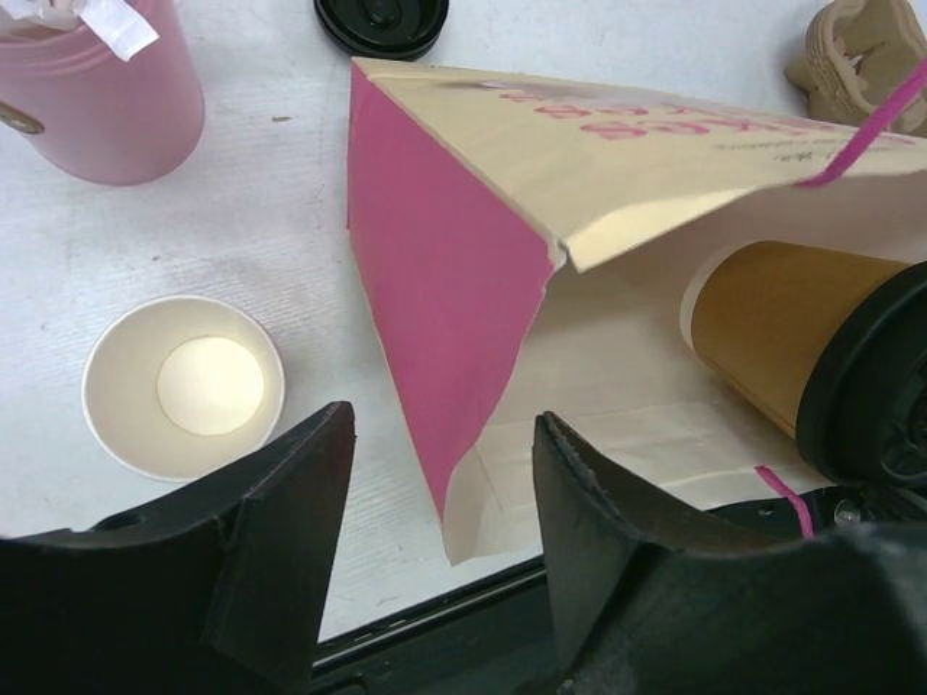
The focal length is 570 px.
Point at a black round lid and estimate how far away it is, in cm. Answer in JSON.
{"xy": [391, 29], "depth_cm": 38.7}
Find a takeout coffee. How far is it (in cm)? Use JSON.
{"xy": [816, 332], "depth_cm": 19.6}
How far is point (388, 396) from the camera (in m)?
0.395
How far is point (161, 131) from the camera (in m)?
0.312
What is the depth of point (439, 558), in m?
0.401
